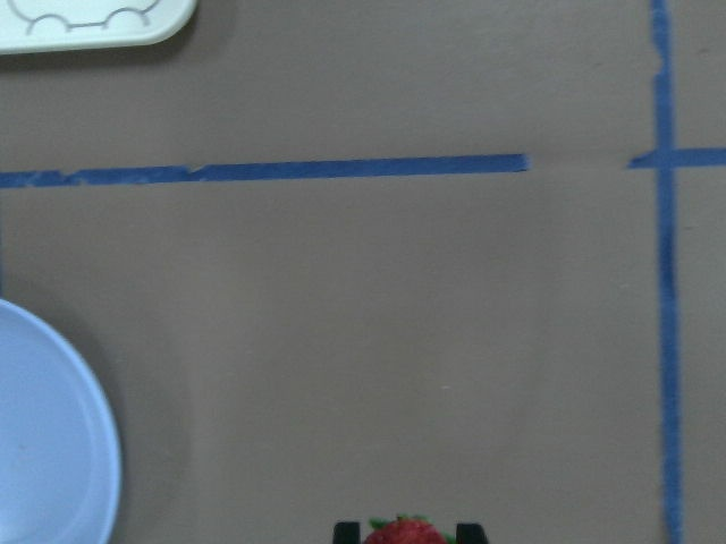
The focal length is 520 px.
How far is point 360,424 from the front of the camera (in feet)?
0.988

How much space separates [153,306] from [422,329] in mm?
160

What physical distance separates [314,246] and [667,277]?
19.3cm

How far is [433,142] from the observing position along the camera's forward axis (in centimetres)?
29.3

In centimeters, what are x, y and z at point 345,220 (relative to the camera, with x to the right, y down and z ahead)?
(-1.1, -2.9, 30.0)

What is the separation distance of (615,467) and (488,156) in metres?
0.184

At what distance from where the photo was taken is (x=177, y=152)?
1.019 ft

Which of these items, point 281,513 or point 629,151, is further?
point 281,513

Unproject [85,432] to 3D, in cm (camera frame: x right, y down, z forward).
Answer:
(-16.6, 9.7, 31.2)

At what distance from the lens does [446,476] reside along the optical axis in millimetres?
296

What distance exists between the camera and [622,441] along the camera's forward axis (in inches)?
11.22

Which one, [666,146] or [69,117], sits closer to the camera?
[666,146]

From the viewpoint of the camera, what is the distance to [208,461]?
1.020ft

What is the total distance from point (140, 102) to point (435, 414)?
0.825ft

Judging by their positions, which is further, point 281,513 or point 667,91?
point 281,513

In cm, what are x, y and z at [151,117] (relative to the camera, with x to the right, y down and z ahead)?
(-12.7, -9.1, 31.2)

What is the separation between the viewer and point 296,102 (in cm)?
30.2

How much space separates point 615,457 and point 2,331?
36.2cm

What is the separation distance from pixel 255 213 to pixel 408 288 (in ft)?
0.325

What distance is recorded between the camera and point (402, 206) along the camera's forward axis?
296mm

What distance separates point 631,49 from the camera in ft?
0.922
